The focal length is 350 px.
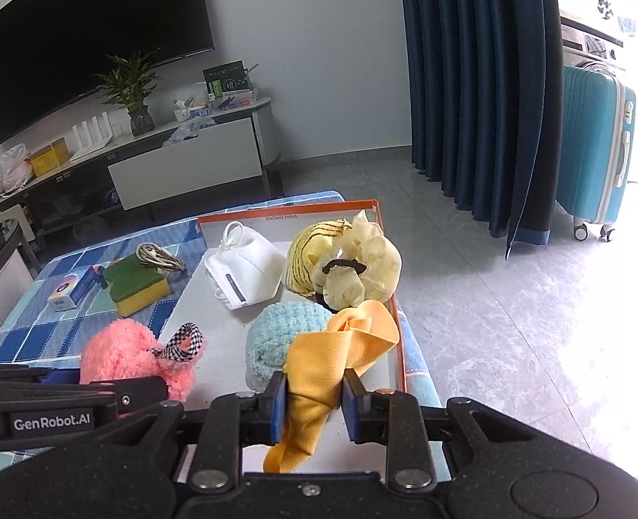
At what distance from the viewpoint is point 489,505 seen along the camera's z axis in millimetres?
41

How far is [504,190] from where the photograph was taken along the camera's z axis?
1026 millimetres

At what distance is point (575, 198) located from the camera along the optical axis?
3.349 ft

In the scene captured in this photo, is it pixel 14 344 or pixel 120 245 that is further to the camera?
pixel 120 245

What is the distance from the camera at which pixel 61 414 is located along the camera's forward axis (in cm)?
9.5

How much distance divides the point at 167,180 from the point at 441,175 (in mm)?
1196

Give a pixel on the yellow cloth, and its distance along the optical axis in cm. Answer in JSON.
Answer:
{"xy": [332, 355], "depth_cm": 13.0}

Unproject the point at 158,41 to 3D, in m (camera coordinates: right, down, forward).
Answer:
(-0.727, -1.035, 1.259)

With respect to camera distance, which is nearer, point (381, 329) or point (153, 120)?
point (381, 329)

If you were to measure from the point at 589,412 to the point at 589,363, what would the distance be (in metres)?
0.15

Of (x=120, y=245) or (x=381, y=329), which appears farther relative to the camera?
(x=120, y=245)

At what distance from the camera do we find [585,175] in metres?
0.95

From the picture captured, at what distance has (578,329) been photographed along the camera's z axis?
0.73m

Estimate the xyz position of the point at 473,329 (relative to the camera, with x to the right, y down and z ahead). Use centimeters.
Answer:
(38.7, 16.7, 79.6)

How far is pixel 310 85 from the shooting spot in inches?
62.58

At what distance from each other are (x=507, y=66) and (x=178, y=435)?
1133 mm

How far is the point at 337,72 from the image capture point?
5.106 ft

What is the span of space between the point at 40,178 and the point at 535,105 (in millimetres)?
2020
